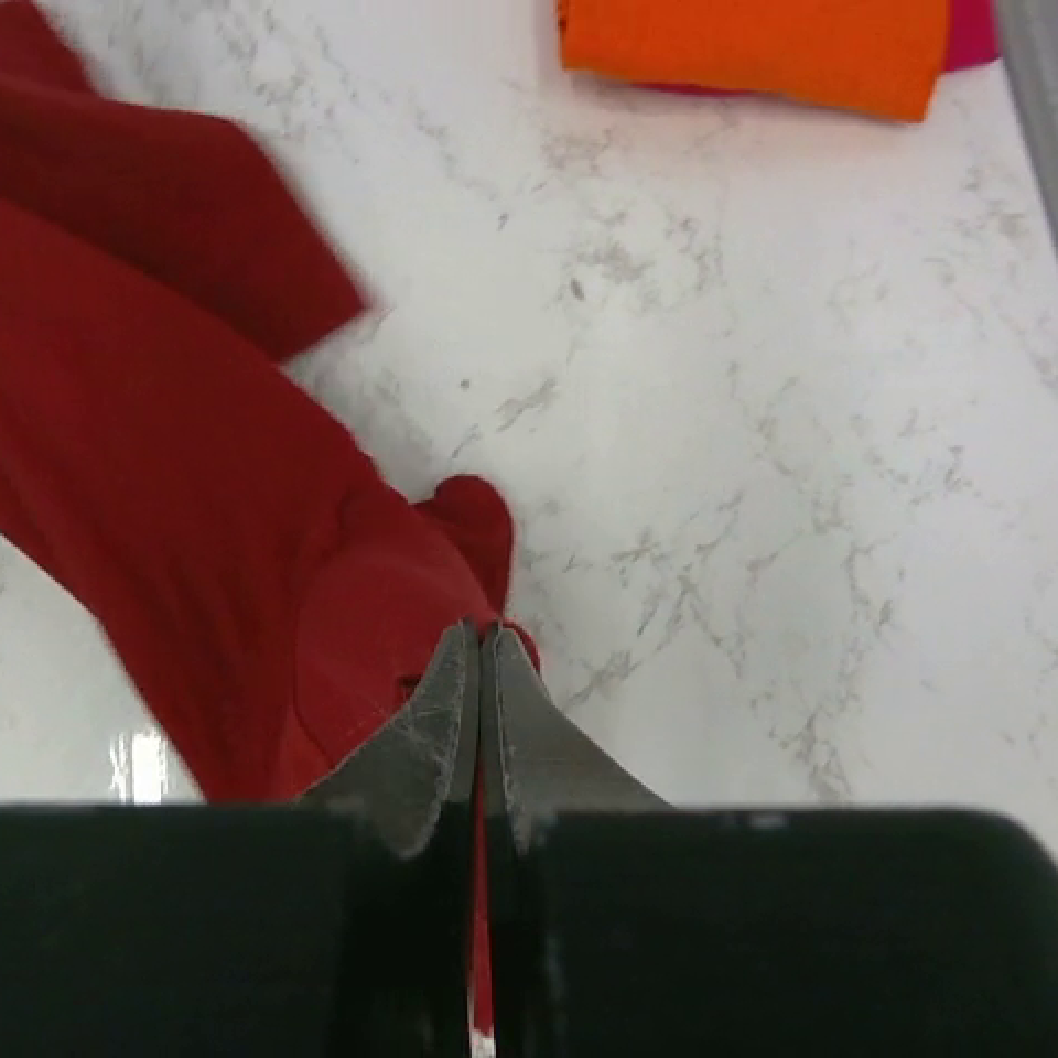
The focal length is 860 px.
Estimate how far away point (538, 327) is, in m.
0.45
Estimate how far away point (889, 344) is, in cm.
46.0
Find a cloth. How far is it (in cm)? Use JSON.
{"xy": [865, 56], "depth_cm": 45.2}
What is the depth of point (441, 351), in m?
0.44
